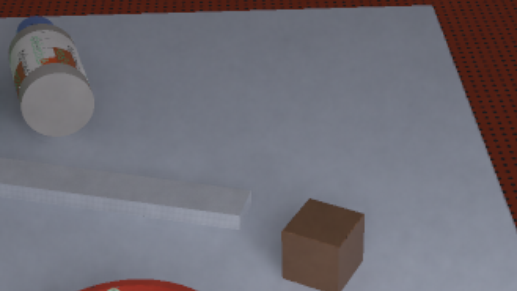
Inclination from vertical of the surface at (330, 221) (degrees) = 90 degrees
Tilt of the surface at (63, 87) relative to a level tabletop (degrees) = 90 degrees
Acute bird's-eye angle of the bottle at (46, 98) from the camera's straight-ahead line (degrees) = 16 degrees
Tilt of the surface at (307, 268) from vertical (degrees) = 0 degrees
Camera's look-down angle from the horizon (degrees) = 32 degrees
